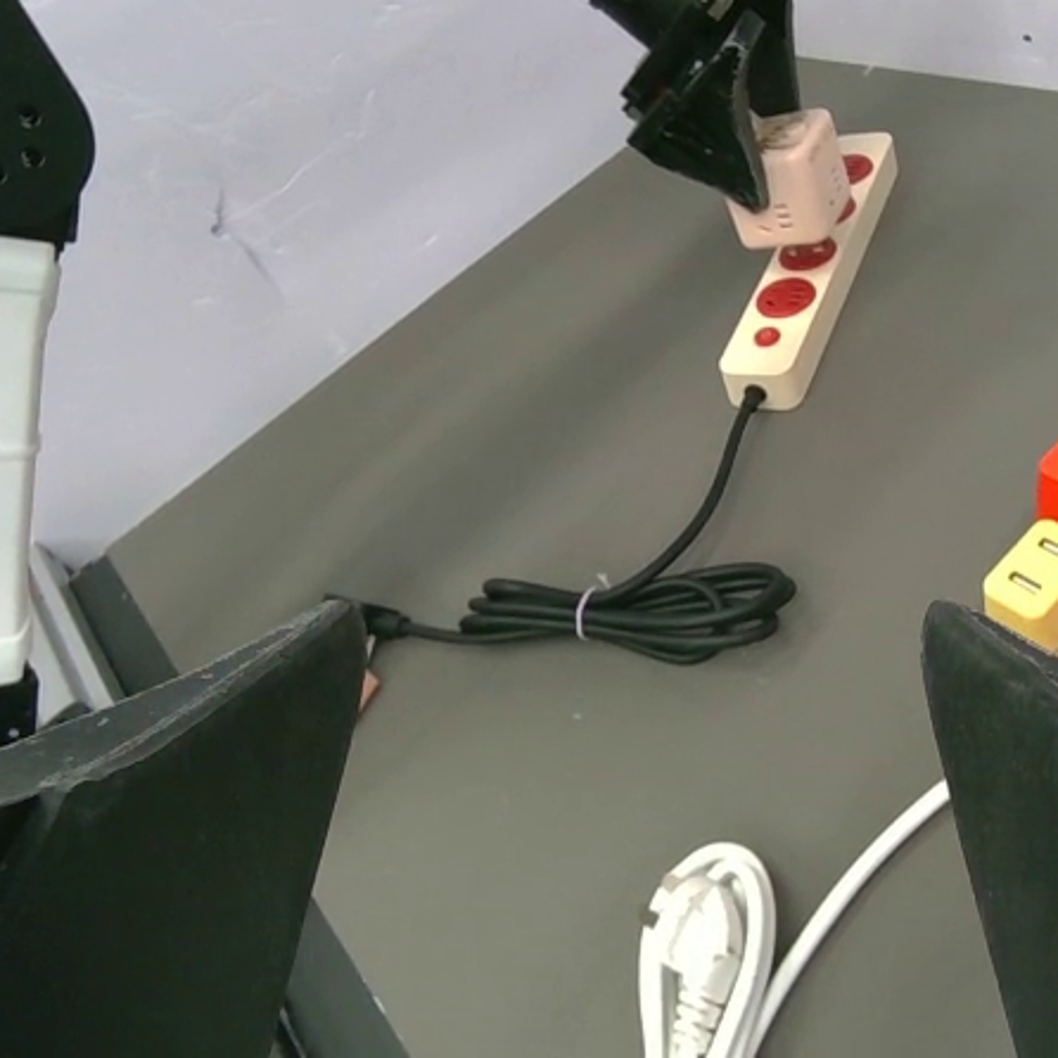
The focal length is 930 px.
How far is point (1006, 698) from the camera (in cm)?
11.5
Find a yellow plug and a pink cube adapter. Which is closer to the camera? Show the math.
Yellow plug: at (1047, 577), depth ≈ 33.4 cm
Pink cube adapter: at (798, 169), depth ≈ 51.3 cm
Compare the depths: 33.4 < 51.3
Answer: yellow plug
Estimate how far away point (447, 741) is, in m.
0.463
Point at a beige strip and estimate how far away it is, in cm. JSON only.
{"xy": [798, 311], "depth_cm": 55.1}
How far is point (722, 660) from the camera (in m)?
0.444
